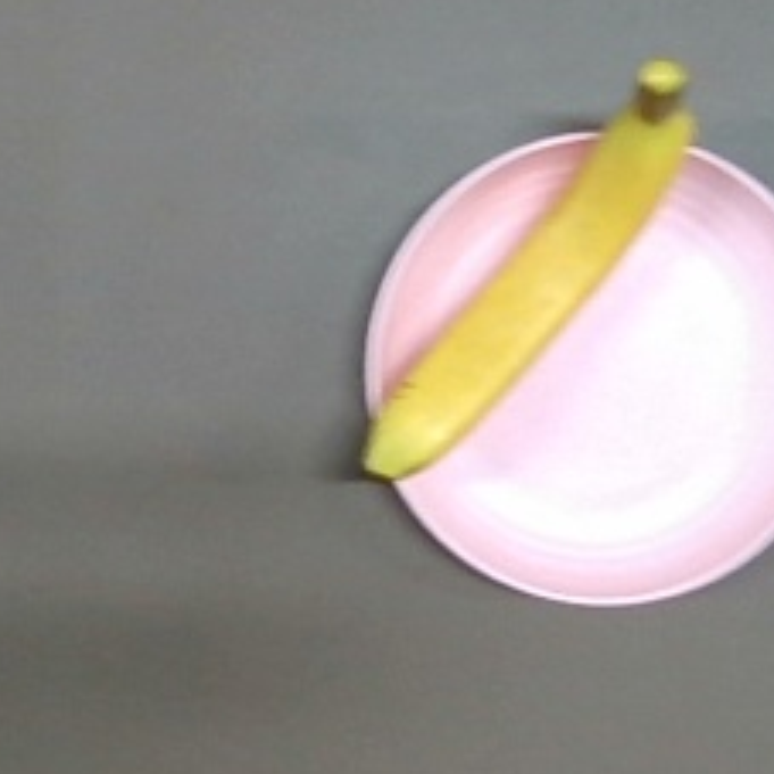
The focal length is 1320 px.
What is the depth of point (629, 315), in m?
0.565
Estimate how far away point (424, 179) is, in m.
0.570
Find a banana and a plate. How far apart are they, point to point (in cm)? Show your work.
Banana: pixel (557, 264), depth ≈ 52.2 cm
Plate: pixel (663, 441), depth ≈ 56.7 cm
Gap across the image ≈ 9.0 cm
Depth gap = 56.7 - 52.2 = 4.5 cm
Total distance = √(gap across the image² + depth gap²) = √(9.0² + 4.5²) = 10.1 cm
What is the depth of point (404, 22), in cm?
56.6
